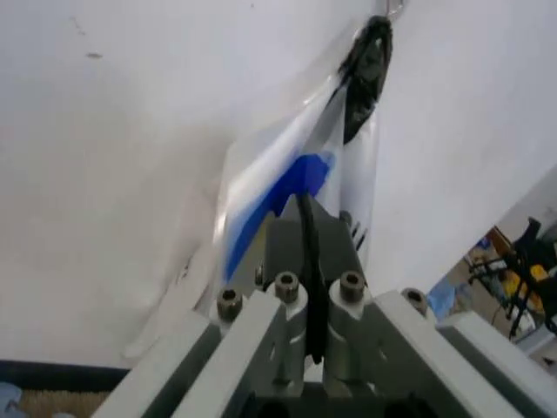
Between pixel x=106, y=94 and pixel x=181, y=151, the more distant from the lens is pixel x=181, y=151.
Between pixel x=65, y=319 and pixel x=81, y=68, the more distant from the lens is pixel x=65, y=319.
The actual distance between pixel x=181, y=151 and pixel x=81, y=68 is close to 4 inches.
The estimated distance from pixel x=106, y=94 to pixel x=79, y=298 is 10 inches.
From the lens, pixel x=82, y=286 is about 15 inches away.
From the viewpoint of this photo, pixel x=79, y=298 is 16 inches away.
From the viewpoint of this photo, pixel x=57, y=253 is 14 inches away.
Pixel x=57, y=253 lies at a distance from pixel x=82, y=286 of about 2 inches.
